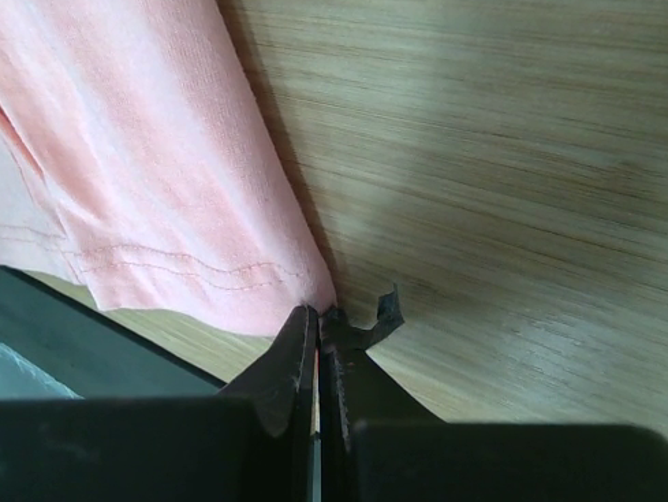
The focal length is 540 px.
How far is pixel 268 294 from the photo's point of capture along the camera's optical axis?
0.15m

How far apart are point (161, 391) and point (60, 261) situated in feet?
0.26

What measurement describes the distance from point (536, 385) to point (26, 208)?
207 millimetres

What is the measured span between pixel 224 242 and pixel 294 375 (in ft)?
0.22

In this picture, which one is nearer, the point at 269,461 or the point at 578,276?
the point at 269,461

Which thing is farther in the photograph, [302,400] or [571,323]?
[571,323]

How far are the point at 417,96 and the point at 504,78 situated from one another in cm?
1.7

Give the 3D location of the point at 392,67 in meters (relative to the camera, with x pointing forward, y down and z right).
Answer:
(0.097, -0.033, 0.011)

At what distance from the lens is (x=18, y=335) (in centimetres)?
35.5

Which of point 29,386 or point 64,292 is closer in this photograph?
point 64,292

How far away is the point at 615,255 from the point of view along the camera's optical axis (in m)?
0.10

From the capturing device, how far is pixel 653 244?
90mm

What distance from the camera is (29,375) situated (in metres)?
0.41

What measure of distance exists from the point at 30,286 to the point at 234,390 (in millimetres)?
246

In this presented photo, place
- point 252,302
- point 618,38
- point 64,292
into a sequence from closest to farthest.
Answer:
point 618,38 < point 252,302 < point 64,292

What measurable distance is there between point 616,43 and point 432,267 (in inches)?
2.32

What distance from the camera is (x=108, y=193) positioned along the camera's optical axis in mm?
171

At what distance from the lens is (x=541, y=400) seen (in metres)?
0.13

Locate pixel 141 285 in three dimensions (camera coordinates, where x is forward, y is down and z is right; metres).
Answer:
(0.189, 0.012, -0.068)

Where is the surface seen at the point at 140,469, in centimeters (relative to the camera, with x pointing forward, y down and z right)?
(3.1, 1.3, -1.2)

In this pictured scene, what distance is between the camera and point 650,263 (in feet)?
0.30

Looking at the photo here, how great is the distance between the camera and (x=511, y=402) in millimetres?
133

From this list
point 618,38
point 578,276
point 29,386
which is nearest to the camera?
point 618,38
